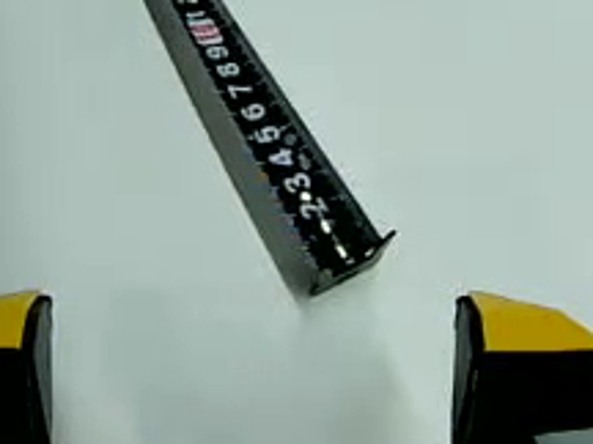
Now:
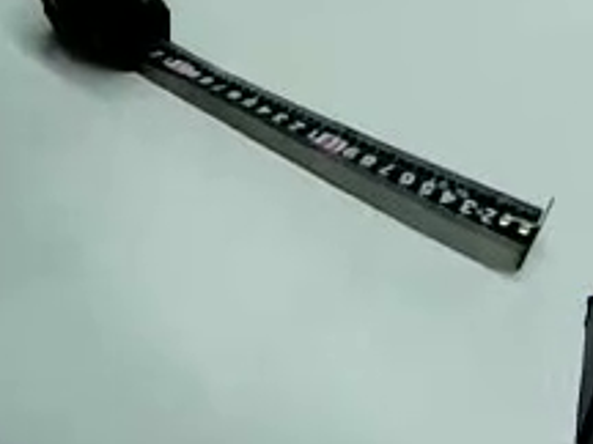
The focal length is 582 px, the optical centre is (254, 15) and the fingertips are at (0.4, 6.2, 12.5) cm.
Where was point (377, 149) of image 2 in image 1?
[248, 61]
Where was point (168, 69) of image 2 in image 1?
out of view
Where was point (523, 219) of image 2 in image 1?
[351, 238]
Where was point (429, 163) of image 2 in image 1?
[291, 106]
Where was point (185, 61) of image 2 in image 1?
out of view
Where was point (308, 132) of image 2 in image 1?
[193, 11]
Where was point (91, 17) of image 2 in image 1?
out of view
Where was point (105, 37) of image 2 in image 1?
out of view
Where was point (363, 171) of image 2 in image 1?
[214, 79]
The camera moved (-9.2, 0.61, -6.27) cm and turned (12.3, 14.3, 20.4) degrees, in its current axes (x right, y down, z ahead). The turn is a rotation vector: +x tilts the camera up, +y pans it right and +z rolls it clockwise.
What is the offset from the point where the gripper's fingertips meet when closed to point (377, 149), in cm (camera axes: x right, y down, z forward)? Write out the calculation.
Same point in image 1: (248, 61)
Lens distortion: small
Corrected for the turn = (248, 61) rotated by (-12.3, -14.3, -20.4) degrees = (140, 218)
Disparity in x = 140 − 377 = -237 px
Pixels from centre = 140 − 254 = -114 px
Depth = (focal length × move right − pixels from centre × move ahead) ÷ disparity = (582 × (-9.2) − (-114) × (-6.27)) ÷ (-237) = (-5354.4 − 714.78) ÷ (-237) = -6069.18 ÷ (-237) = 25.6 cm
Right of the camera ≈ 5.6 cm
Down from the camera ≈ 6.1 cm
Offset = (right, down, depth) − fingertips = (5.6, 6.1, 25.6) − (0.4, 6.2, 12.5) = (5.2, -0.1, 13.1) cm
Between the fingers? no
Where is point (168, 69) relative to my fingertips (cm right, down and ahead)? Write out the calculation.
Same point in image 1: out of view, so can't triangulate
Depth ≈ 31.7 cm
Right of the camera = (x − centre x) × depth ÷ focal length = (168 − 254) × 31.7 ÷ 582 = -4.7 cm
Down from the camera = (y − centre y) × depth ÷ focal length = (69 − 15) × 31.7 ÷ 582 = 2.9 cm
Offset = (right, down, depth) − fingertips = (-4.7, 2.9, 31.7) − (0.4, 6.2, 12.5) = (-5.1, -3.3, 19.2) cm
Between the fingers? no
